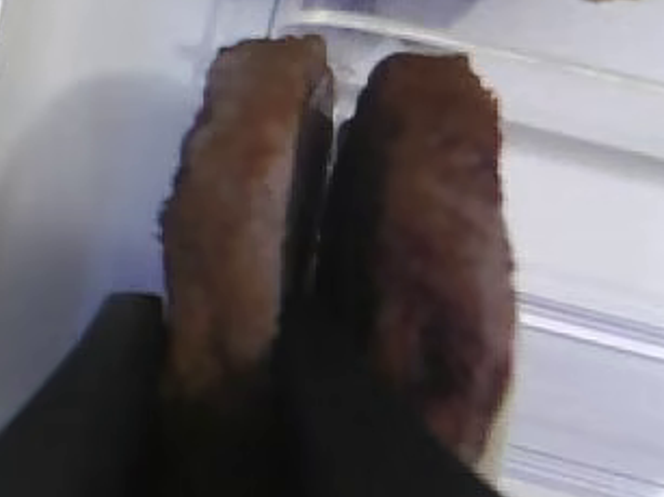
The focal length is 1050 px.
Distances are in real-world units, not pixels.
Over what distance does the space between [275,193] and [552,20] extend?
119 mm

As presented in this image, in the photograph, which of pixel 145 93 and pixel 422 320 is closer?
pixel 422 320

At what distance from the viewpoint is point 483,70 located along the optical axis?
0.684 ft

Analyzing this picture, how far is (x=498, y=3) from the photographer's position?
0.683 feet

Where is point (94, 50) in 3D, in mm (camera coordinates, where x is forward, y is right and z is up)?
(207, -48, 40)

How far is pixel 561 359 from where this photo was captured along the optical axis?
0.211m

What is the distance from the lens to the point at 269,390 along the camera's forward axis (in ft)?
0.354

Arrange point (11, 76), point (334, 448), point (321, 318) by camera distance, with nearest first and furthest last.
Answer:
point (334, 448)
point (321, 318)
point (11, 76)

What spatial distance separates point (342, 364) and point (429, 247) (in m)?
0.022

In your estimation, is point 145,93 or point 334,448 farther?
point 145,93

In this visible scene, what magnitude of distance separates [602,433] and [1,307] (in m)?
0.119

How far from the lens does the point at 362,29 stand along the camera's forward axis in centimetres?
20.8

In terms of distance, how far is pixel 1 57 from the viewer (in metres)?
0.206

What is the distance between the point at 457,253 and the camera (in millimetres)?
117

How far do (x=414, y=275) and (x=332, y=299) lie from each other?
1.5 centimetres

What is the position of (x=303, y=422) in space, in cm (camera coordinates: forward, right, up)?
(9.3, -0.3, -1.5)

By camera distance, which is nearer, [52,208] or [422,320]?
[422,320]

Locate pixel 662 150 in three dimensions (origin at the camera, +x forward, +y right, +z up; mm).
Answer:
(210, 63, 19)

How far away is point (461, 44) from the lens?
0.208 meters

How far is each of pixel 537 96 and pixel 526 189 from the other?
18 mm

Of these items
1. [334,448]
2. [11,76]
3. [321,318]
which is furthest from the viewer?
[11,76]

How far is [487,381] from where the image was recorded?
0.116 metres

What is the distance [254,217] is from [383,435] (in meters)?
0.027
